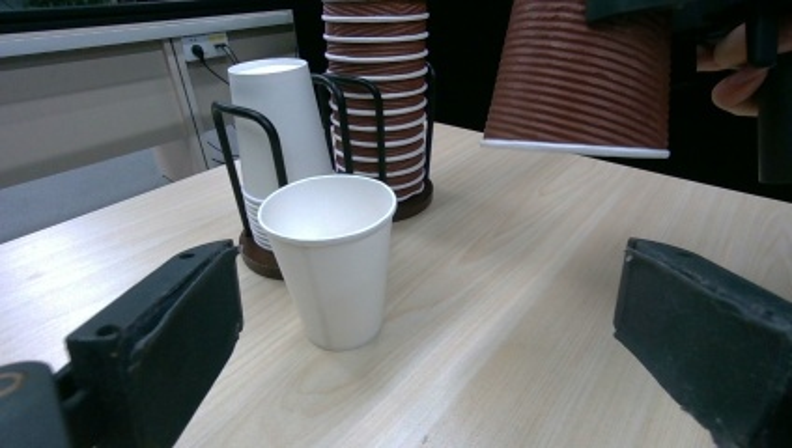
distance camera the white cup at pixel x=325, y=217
0.260 meters from the camera.

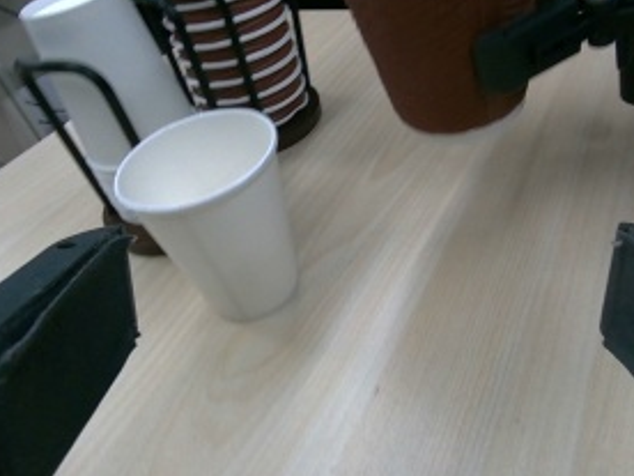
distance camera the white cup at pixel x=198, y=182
0.260 meters from the camera.

